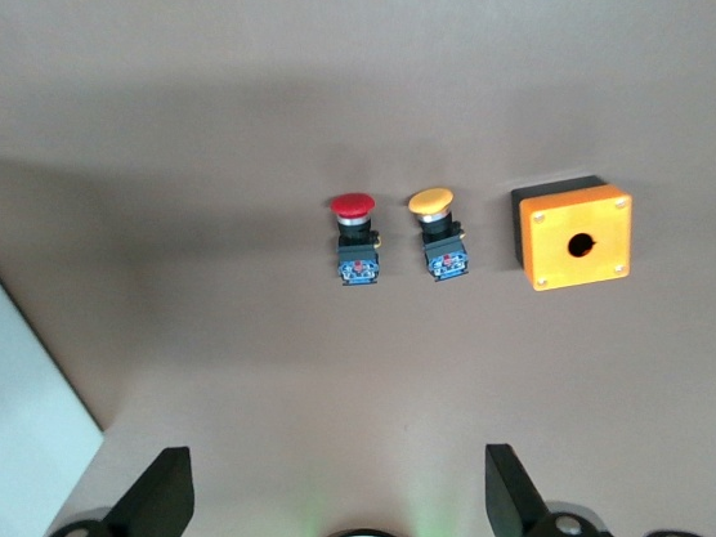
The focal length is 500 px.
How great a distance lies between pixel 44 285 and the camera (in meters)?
0.49

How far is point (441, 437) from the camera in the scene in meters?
0.56

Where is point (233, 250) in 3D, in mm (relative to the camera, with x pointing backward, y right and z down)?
(-467, -115, -17)

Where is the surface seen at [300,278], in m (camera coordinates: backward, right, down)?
(-0.478, -0.054, 0.010)

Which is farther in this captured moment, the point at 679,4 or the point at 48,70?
the point at 48,70

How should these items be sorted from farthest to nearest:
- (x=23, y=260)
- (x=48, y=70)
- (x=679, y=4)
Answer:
1. (x=23, y=260)
2. (x=48, y=70)
3. (x=679, y=4)

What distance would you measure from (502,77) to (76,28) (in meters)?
0.34

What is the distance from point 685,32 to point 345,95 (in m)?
0.27

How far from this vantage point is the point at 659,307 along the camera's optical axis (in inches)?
18.81

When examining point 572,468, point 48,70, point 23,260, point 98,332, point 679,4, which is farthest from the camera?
point 572,468

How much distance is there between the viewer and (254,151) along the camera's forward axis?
1.399 ft

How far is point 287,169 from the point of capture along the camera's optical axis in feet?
1.42

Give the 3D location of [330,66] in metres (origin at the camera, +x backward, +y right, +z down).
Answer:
(-0.395, -0.022, -0.160)

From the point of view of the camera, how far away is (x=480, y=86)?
1.304 ft

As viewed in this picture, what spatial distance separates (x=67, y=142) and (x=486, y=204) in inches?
14.35

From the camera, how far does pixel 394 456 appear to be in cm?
57.2

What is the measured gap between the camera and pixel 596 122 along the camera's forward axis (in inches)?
15.98

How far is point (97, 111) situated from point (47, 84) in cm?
4.2

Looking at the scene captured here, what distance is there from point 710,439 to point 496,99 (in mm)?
462

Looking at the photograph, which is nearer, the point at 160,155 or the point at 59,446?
the point at 160,155

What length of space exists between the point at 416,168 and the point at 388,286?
0.12 metres

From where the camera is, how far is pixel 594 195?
384 mm

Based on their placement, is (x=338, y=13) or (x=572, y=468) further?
(x=572, y=468)
